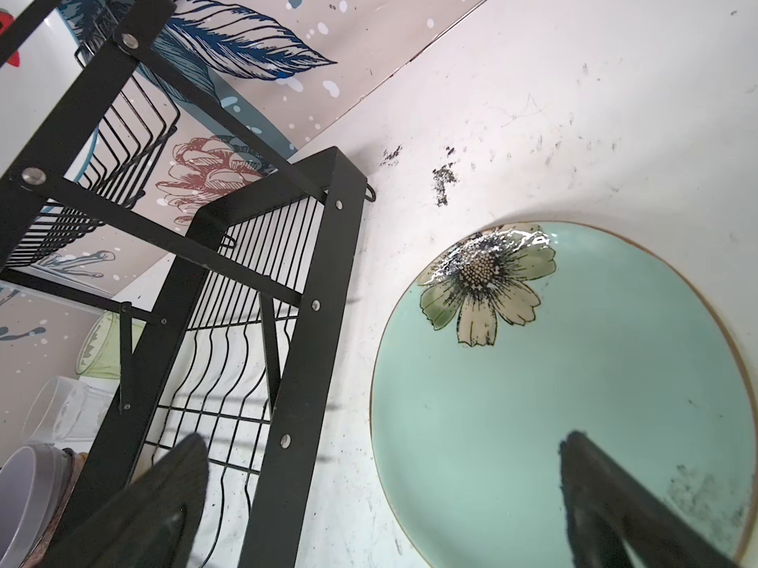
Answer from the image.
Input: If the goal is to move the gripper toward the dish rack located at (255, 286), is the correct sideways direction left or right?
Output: Left.
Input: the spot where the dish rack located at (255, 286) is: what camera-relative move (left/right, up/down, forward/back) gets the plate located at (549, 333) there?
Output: Left 19.6 cm; up 2.4 cm; forward 3.3 cm.
